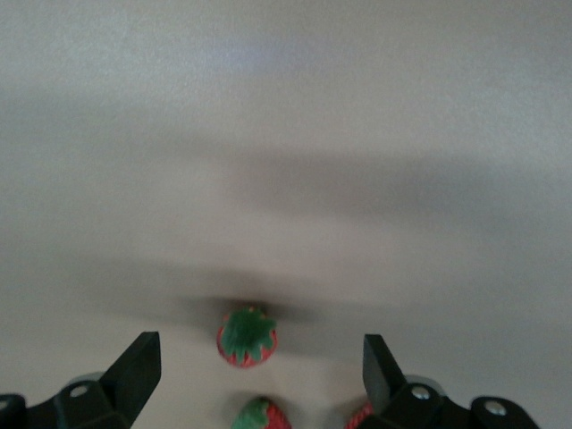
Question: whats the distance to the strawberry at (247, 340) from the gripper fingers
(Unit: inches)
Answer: Approximately 0.4 inches.

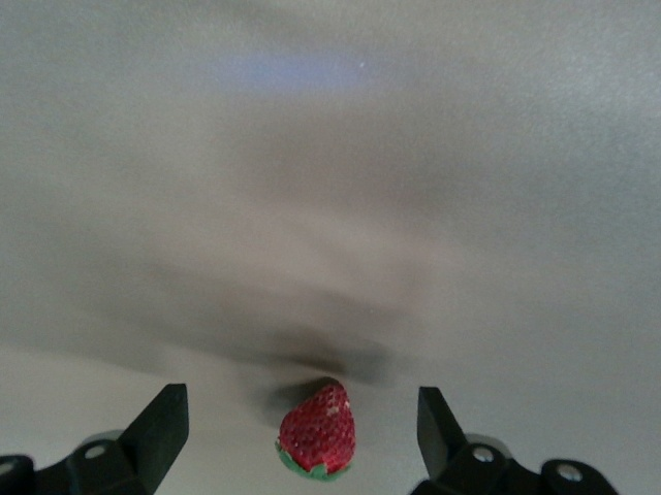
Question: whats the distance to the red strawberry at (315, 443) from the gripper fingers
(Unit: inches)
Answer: Approximately 0.8 inches.

